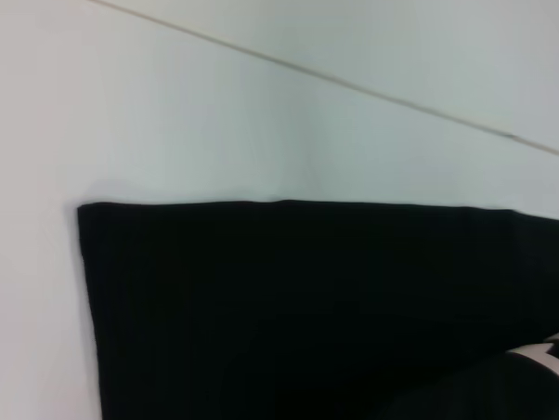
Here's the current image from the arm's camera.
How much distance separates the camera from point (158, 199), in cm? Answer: 27.1
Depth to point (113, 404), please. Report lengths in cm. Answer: 22.2
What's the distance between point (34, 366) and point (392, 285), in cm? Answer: 20.7
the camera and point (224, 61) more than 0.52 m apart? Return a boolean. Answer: false
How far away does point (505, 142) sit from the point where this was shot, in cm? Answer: 51.8
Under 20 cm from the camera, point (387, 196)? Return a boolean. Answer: false
